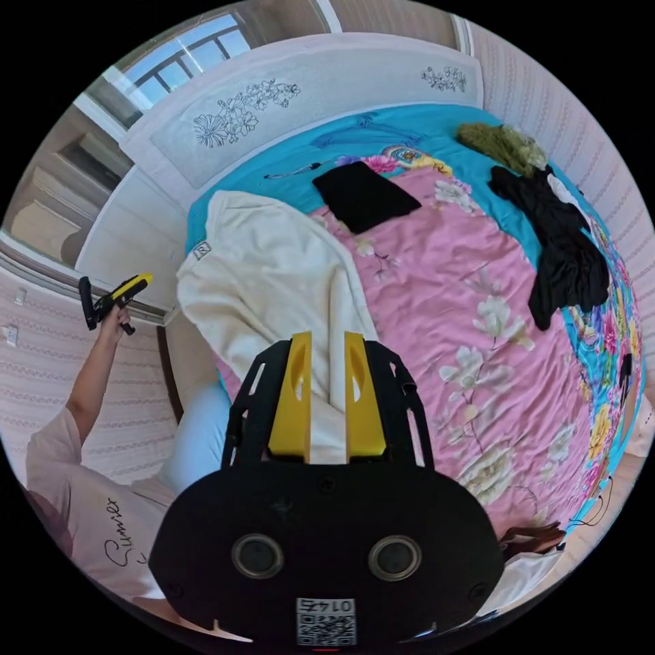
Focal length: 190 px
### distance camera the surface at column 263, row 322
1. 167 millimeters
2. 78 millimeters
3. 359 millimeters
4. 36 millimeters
3

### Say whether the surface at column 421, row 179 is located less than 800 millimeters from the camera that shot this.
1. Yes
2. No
1

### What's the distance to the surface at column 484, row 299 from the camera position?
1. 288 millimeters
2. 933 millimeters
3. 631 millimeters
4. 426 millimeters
1

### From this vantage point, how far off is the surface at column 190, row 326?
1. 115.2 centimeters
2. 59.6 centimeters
1

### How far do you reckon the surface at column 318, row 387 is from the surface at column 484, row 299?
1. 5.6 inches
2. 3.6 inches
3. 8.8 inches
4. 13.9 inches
4

